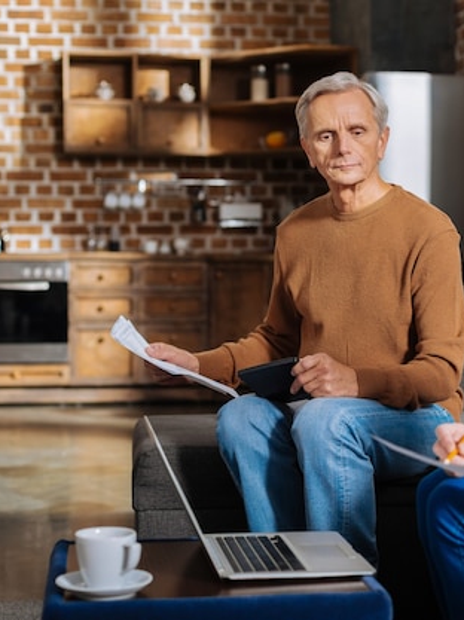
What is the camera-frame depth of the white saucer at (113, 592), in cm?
167.7
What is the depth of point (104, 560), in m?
1.677
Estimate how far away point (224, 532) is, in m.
1.854
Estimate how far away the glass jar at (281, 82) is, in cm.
782.4
